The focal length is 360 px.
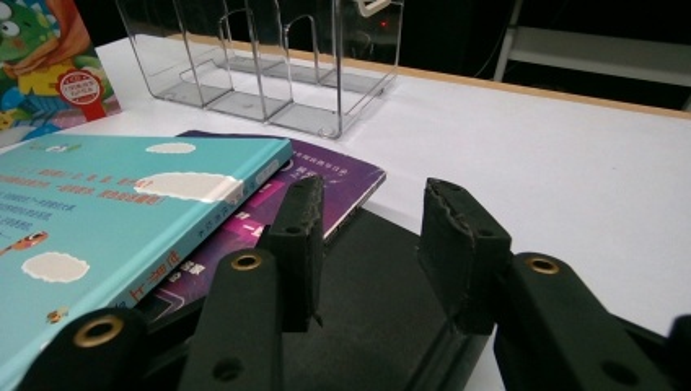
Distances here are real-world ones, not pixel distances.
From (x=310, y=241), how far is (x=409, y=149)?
24.1cm

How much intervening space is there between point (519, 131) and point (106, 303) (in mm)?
330

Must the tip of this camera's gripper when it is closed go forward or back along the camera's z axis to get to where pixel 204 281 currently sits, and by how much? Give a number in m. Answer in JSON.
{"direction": "forward", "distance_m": 0.031}

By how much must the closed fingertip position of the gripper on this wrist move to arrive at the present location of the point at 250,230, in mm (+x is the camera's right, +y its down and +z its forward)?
(-53, 10, 53)

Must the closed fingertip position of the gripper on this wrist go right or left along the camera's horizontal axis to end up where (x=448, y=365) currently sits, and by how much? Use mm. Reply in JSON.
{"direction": "right", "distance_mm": 28}

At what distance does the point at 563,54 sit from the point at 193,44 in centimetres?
174.9

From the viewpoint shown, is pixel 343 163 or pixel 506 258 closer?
pixel 506 258

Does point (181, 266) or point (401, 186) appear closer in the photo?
point (181, 266)

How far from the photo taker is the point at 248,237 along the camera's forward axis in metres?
0.162

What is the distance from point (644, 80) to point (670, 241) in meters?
1.962

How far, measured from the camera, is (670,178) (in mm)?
268

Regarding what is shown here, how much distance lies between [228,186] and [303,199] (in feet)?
0.303

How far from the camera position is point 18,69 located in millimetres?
296

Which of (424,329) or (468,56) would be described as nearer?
(424,329)

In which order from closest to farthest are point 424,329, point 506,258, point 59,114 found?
point 506,258 → point 424,329 → point 59,114

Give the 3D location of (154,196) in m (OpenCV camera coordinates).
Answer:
(-0.095, 0.001, 0.176)

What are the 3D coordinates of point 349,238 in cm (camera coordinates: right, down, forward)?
(0.3, 2.1, 17.2)

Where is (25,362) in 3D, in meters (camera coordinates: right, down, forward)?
(-0.094, 0.049, 0.104)

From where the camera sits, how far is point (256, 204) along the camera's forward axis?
0.590 ft

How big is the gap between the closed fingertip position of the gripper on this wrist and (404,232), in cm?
6.6

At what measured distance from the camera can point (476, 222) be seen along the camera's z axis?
8.1 cm

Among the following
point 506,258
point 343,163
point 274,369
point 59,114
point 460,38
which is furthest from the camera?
point 460,38

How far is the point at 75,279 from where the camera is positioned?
13.1 cm

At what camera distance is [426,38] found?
5.331 ft

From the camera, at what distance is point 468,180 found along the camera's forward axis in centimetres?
26.9

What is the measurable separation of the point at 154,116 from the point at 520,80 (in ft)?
6.795

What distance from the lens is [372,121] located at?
1.123 ft
